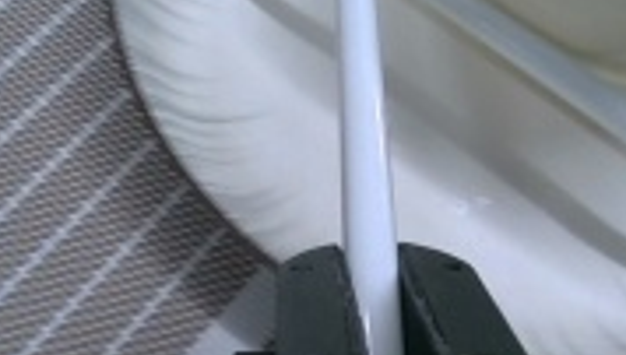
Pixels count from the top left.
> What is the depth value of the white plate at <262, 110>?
In camera coordinates, the white plate at <262, 110> has a depth of 17 cm.
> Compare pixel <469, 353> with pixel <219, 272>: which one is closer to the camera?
Weighing pixel <469, 353> against pixel <219, 272> for camera distance, the nearer is pixel <469, 353>.
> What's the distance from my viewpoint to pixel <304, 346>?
Pixel <304, 346> sits 8 cm from the camera.
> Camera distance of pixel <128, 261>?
The distance from the camera to pixel <128, 261> comes out to 16 cm.
